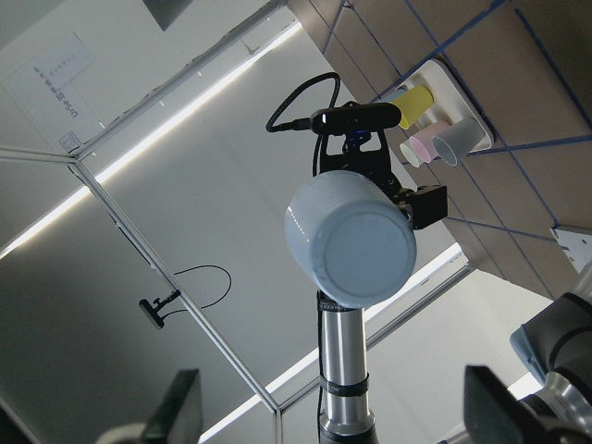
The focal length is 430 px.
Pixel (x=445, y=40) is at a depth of 79 centimeters.
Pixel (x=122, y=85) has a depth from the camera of 267 centimeters.
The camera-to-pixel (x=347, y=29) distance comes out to 116 centimeters.
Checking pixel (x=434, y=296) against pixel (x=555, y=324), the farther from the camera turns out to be pixel (x=434, y=296).
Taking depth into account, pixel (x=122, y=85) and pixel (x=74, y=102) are 32 centimeters apart.
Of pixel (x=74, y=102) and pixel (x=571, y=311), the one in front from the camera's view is pixel (x=571, y=311).
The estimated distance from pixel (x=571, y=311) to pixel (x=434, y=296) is 86 centimeters.
